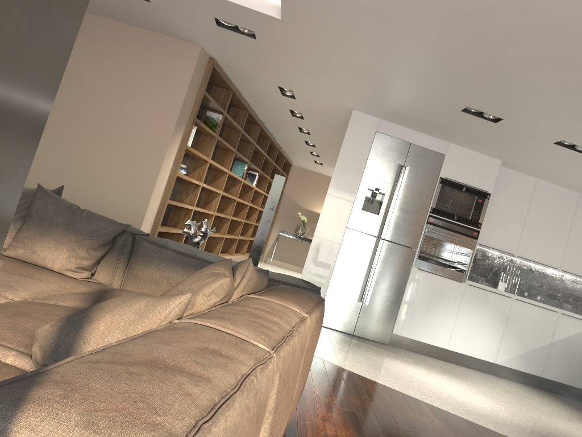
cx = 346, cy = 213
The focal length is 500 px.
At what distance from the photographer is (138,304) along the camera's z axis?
53.0 inches

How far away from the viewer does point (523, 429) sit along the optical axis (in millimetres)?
3900

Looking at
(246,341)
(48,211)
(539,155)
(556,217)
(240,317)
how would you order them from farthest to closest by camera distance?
1. (556,217)
2. (539,155)
3. (48,211)
4. (240,317)
5. (246,341)

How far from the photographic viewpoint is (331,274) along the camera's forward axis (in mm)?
5748

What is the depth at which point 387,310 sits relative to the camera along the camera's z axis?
19.1 ft

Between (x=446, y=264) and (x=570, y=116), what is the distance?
241 cm

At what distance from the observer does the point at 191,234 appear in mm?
3380

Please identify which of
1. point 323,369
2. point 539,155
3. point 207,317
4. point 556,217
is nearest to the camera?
point 207,317

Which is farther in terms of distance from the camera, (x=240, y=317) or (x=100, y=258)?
(x=100, y=258)

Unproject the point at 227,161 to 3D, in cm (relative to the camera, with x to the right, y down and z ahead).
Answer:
(-173, -76, 730)

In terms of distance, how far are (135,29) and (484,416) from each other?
5.00 meters

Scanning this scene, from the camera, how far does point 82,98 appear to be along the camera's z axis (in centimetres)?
521

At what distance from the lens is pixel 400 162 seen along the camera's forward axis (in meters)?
5.88

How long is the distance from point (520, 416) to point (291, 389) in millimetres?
3436

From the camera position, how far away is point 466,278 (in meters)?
5.95

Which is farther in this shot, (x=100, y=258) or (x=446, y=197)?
(x=446, y=197)

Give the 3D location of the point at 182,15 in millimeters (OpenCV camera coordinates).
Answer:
(-1469, -1781, 4505)

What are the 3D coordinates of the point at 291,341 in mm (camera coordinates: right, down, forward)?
(-161, 380, 1483)

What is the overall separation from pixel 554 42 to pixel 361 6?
4.06ft

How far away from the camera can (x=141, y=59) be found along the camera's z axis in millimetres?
5222

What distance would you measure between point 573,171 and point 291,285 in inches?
163

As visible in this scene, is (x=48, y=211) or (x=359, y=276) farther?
(x=359, y=276)

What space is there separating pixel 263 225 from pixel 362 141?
285 centimetres
